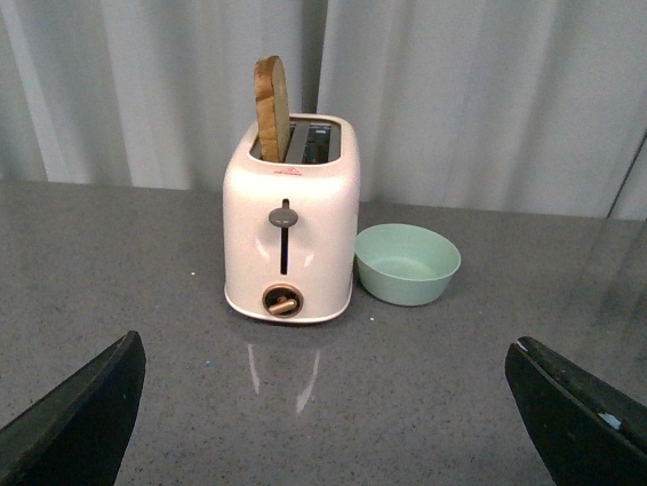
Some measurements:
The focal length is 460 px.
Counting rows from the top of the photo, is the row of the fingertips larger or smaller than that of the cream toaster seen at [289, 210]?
Larger.
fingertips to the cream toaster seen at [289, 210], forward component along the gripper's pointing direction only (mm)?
266 mm forward.
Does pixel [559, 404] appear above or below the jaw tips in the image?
Below.
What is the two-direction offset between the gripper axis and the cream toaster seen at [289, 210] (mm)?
1 mm left / 87 mm down.
